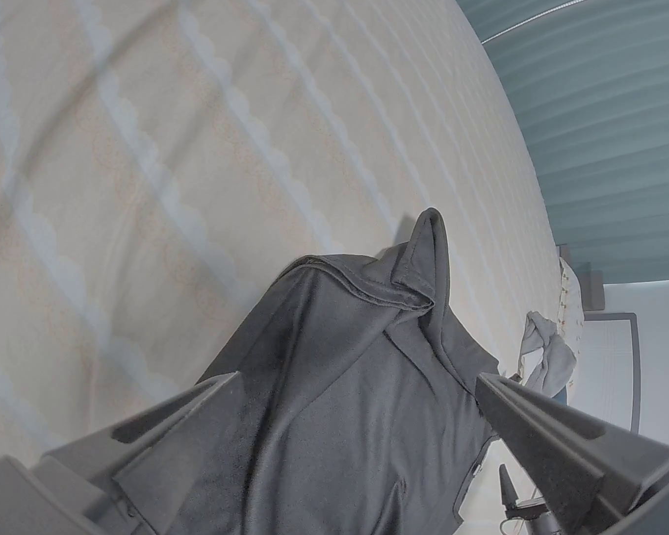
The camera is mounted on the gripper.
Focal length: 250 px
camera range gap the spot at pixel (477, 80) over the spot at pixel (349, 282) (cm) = 31.7
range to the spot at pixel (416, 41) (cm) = 32.9
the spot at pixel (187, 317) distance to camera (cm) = 13.6
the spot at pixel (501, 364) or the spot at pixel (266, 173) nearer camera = spot at pixel (266, 173)
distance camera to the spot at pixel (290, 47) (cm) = 18.3
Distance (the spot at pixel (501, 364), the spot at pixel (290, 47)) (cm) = 57.3
